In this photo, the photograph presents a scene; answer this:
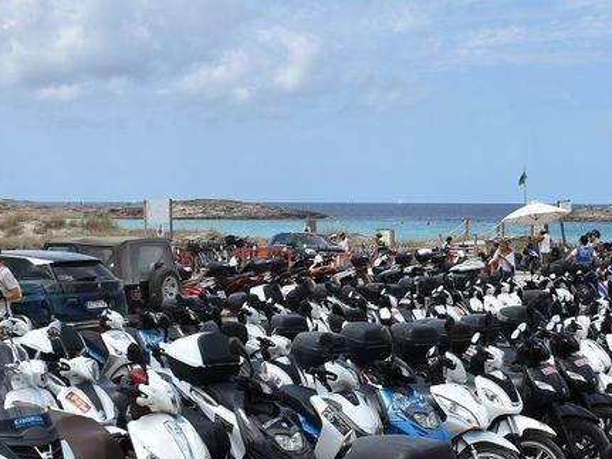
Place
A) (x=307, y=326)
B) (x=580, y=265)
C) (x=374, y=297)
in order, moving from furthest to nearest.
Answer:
(x=580, y=265) → (x=374, y=297) → (x=307, y=326)

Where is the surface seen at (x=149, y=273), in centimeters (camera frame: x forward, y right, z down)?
(1837, -227, 65)

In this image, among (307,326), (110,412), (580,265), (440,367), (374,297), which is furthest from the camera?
(580,265)

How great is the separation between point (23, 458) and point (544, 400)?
4.50 m

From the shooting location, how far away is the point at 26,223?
51117mm

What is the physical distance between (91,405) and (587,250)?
17.4 meters

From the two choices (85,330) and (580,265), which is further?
(580,265)

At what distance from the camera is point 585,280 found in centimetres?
1638

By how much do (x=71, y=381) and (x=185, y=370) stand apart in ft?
2.81

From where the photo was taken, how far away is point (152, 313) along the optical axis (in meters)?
9.70

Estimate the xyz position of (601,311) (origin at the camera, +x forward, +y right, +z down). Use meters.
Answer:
(12.99, 3.12, 0.87)

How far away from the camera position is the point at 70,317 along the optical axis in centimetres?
1524

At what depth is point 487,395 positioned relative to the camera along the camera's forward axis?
8.47 m

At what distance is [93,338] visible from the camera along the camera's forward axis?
9356mm

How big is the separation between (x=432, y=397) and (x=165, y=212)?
19884 mm

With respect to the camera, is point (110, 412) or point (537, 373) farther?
point (537, 373)

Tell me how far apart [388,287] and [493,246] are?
18.3 metres

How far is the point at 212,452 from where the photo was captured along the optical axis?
6.72 meters

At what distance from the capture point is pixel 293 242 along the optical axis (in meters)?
28.9

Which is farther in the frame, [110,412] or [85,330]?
[85,330]

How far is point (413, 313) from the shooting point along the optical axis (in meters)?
12.7

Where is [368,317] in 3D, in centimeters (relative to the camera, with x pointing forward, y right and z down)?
(1186, 60, 84)

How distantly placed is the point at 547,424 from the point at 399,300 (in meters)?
4.64
